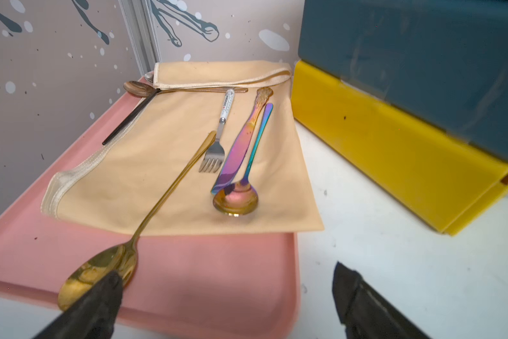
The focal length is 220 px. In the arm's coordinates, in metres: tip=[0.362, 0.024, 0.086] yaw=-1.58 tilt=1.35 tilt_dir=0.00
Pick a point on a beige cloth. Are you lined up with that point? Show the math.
Beige cloth: pixel (155, 166)
Spot straight below the gripper: (231, 328)
Error right in the picture ≈ -0.084 m
Error up in the picture ≈ 0.139 m
Picture right, in the arm's axes = (cos(yaw), sin(yaw)) = (cos(-1.58), sin(-1.58)) = (-0.009, -1.000)
Picture up, in the arm's axes = (-sin(yaw), cos(yaw)) = (1.000, -0.009)
Move = error right × picture right + error up × picture up = -0.084 × (-0.009, -1.000) + 0.139 × (1.000, -0.009) = (0.140, 0.083) m
Goal = tip + move = (0.362, 0.024) + (0.140, 0.083) = (0.502, 0.107) m
Distance to move = √(0.140² + 0.083²) = 0.163 m
Lined up (within 0.02 m)? 0.163 ≥ 0.02, so no
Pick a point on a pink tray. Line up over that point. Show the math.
Pink tray: pixel (21, 257)
Spot straight below the gripper: (231, 328)
Error right in the picture ≈ -0.173 m
Error up in the picture ≈ 0.046 m
Picture right, in the arm's axes = (cos(yaw), sin(yaw)) = (cos(-1.58), sin(-1.58)) = (-0.009, -1.000)
Picture up, in the arm's axes = (-sin(yaw), cos(yaw)) = (1.000, -0.009)
Move = error right × picture right + error up × picture up = -0.173 × (-0.009, -1.000) + 0.046 × (1.000, -0.009) = (0.048, 0.173) m
Goal = tip + move = (0.362, 0.024) + (0.048, 0.173) = (0.410, 0.197) m
Distance to move = √(0.048² + 0.173²) = 0.180 m
Lined up before moving (within 0.02 m)? 0.180 ≥ 0.02, so no
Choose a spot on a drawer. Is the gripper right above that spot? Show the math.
Drawer: pixel (405, 106)
Spot straight below the gripper: (231, 328)
Error right in the picture ≈ 0.134 m
Error up in the picture ≈ 0.106 m
Picture right, in the arm's axes = (cos(yaw), sin(yaw)) = (cos(-1.58), sin(-1.58)) = (-0.009, -1.000)
Picture up, in the arm's axes = (-sin(yaw), cos(yaw)) = (1.000, -0.009)
Move = error right × picture right + error up × picture up = 0.134 × (-0.009, -1.000) + 0.106 × (1.000, -0.009) = (0.105, -0.135) m
Goal = tip + move = (0.362, 0.024) + (0.105, -0.135) = (0.467, -0.111) m
Distance to move = √(0.105² + (-0.135)²) = 0.171 m
Lined up (within 0.02 m)? 0.171 ≥ 0.02, so no
